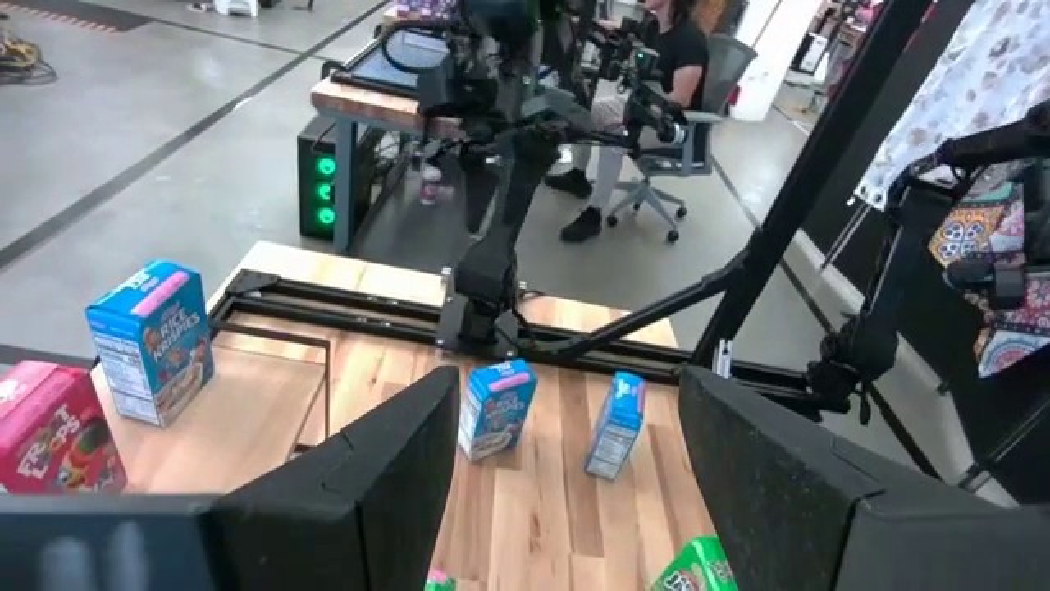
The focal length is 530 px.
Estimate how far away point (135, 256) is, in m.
2.08
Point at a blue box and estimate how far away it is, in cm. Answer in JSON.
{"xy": [620, 419], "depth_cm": 63.8}
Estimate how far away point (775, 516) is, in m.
0.07
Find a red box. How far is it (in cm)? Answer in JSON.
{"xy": [59, 458], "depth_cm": 33.5}
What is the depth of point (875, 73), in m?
0.60
